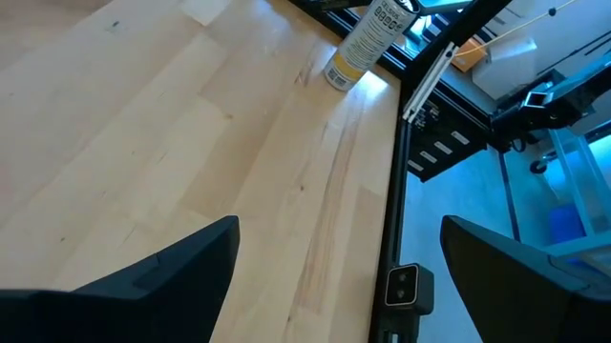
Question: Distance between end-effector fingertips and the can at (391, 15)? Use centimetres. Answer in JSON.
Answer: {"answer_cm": 36.9}

